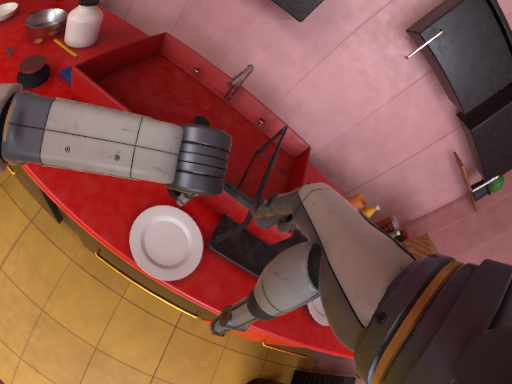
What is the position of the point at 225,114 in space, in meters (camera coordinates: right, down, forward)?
(-0.141, -0.358, 0.967)

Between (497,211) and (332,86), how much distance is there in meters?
1.721

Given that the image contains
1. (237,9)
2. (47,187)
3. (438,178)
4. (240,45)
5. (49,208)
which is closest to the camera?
(47,187)

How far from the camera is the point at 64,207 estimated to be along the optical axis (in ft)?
1.429

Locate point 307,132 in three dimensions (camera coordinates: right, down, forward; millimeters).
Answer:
(389, -449, 1591)

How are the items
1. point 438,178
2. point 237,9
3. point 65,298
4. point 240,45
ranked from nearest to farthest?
point 65,298 < point 237,9 < point 240,45 < point 438,178

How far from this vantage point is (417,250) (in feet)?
3.615

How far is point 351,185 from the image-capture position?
5.907 feet

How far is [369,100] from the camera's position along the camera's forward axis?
1.255 meters

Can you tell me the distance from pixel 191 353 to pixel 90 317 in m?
0.703

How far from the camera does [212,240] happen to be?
25.36 inches

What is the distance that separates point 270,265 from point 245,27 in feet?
4.995

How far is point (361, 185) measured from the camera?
176.4cm

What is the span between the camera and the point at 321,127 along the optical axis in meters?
1.524

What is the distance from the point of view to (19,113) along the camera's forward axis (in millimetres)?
79

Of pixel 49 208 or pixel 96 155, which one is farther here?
pixel 49 208

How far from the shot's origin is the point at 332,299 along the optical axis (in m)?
0.072

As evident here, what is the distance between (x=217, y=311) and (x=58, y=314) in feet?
3.727

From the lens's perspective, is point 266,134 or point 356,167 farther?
point 356,167

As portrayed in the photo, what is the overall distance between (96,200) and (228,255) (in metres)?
0.435

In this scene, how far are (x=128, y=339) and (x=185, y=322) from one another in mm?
415

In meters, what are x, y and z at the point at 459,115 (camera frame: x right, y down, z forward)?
(1.359, -0.511, 0.958)
